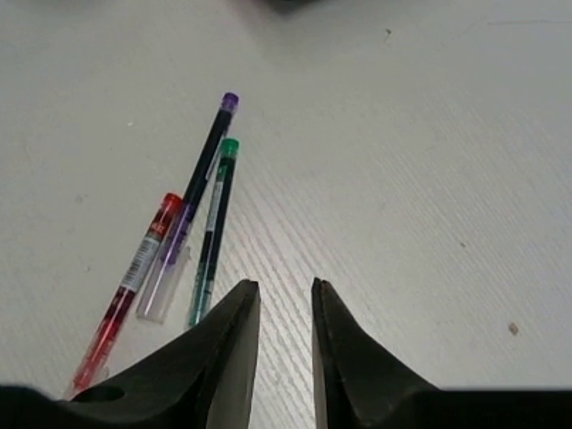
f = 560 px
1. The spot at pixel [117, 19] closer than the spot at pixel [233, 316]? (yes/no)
No
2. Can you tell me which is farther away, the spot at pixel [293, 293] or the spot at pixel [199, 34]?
The spot at pixel [199, 34]
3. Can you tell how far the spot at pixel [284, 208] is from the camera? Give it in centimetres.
32.4 cm
